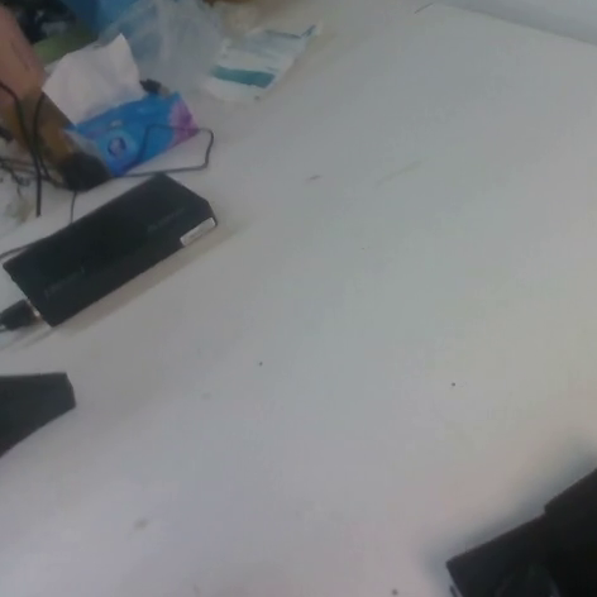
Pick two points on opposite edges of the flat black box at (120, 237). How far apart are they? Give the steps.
True span ≈ 18.7 cm
Opposite edges: (26, 296), (193, 192)
Span in pixels = √((193 - 26)² + (296 - 192)²) = 197 px
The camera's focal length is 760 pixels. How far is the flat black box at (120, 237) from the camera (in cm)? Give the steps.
Distance = focal length × true span / span in pixels = 760 × 18.7 / 197 = 72.1 cm
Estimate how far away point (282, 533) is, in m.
0.497
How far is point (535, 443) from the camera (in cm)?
50.3
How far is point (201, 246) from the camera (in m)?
0.773
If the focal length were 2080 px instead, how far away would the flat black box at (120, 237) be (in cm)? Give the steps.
Distance = focal length × true span / span in pixels = 2080 × 18.7 / 197 = 197.4 cm
